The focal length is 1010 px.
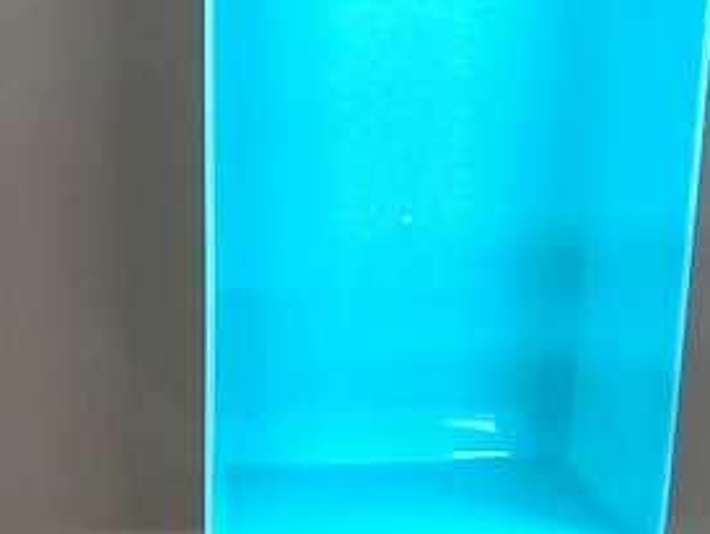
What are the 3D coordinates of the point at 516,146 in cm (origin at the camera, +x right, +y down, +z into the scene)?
(9.3, -7.1, 60.2)

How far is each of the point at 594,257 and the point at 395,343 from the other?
0.126m

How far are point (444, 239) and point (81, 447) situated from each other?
0.249 m

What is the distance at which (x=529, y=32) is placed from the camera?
58.9 centimetres

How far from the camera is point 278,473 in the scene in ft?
2.007

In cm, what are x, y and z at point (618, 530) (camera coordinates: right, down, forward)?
(13.9, 14.1, 57.3)

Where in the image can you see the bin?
[656,232]

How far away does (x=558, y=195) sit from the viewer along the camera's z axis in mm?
613

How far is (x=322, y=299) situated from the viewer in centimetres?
60.0

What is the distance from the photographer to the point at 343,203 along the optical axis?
59.0cm

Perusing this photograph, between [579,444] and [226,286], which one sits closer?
[226,286]

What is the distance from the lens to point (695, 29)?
50.5cm

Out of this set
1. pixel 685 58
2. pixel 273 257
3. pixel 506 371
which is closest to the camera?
pixel 685 58

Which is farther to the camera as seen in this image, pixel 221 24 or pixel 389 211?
pixel 389 211

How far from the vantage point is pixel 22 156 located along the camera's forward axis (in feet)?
1.793

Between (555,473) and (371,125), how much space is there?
9.42 inches

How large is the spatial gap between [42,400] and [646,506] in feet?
1.109

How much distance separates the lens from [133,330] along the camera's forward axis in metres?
0.582
